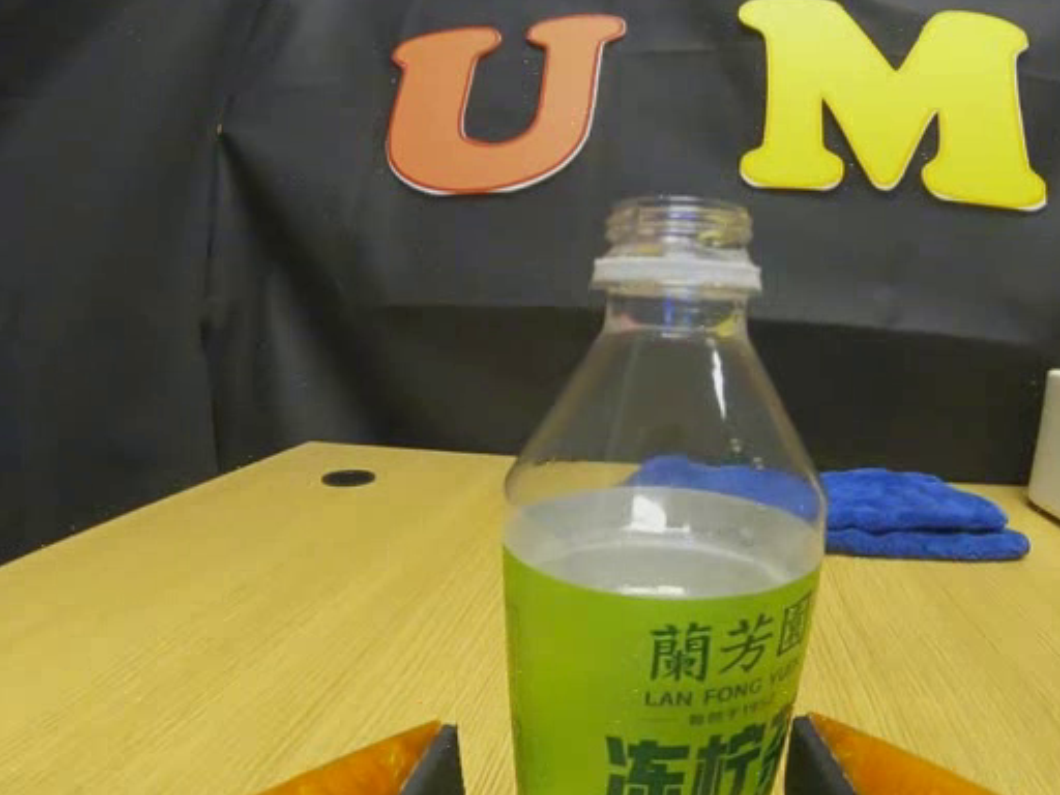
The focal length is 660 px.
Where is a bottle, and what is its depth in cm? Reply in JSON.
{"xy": [663, 531], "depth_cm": 10.3}
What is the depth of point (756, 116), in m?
0.585
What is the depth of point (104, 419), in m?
0.609
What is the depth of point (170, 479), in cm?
70.5
